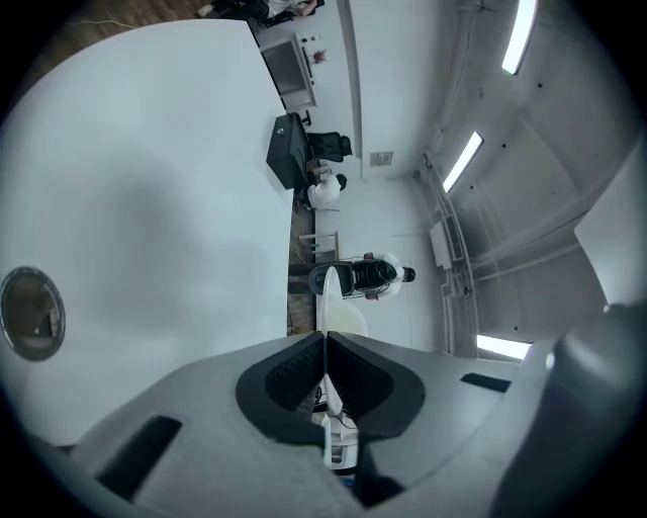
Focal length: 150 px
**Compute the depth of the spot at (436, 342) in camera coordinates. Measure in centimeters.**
236.0 cm.

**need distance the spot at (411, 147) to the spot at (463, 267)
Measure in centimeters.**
It's about 252.4 cm.

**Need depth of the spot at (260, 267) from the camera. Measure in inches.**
The depth is 12.4 in.

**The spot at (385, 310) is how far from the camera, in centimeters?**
I'd say 267.4 cm.

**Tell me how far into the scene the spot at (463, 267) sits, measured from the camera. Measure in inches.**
Somewhere near 80.3 in.

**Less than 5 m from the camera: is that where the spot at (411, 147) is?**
Yep

